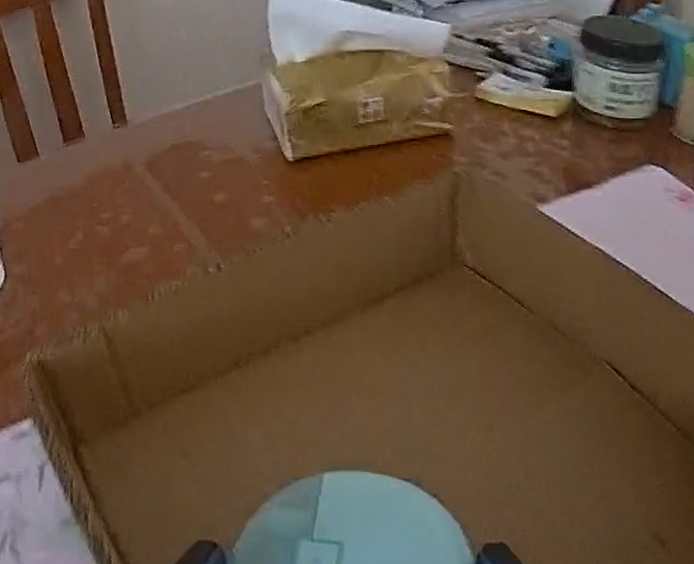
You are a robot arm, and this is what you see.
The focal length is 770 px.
Measured in 3D, the distance from the surface at (16, 198) to the surface at (639, 41) is 503 millimeters.
From the surface at (603, 464) to the surface at (101, 193) it is 409 millimeters.
From where the picture was taken, the surface at (603, 464) is about 322 millimeters away.
Of the surface at (667, 532) and the surface at (16, 198), the camera is farther from the surface at (16, 198).
The segment joining the surface at (153, 193) and the surface at (225, 187) has a length of 54 millimeters.
The surface at (153, 193) appears at a camera distance of 553 millimeters.
